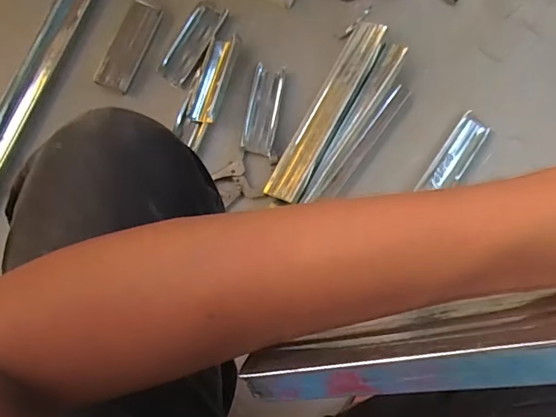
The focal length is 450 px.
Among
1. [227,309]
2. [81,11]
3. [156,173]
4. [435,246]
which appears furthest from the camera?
[81,11]

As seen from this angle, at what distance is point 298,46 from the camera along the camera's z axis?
70.7cm

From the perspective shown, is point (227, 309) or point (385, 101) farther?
point (385, 101)

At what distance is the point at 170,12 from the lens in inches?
27.80

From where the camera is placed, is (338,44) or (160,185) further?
(338,44)

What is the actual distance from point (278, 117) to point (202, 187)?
0.41m

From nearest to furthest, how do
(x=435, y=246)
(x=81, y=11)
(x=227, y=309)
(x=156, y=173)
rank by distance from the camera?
(x=435, y=246) → (x=227, y=309) → (x=156, y=173) → (x=81, y=11)

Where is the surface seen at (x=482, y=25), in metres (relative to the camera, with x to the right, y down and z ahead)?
(0.323, -0.290, 0.725)

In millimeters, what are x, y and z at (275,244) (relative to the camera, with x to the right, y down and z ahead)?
(-1, 13, 160)

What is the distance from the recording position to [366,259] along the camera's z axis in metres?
0.15

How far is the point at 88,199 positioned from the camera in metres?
0.25

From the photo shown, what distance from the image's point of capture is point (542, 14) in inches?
29.20

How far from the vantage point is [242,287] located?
0.16 m

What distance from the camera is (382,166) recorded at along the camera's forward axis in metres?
0.69

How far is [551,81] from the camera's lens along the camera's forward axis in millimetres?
719

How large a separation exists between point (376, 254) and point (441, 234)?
0.02m

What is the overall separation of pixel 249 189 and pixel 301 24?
27.7cm

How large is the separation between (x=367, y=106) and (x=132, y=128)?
48.1 cm

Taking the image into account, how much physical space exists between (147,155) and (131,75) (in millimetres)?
460

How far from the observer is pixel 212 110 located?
2.184 feet

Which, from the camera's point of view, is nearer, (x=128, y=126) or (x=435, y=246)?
(x=435, y=246)

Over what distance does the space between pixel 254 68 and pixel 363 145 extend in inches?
7.93

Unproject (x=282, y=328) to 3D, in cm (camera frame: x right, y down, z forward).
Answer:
(0.2, 4.5, 16.7)
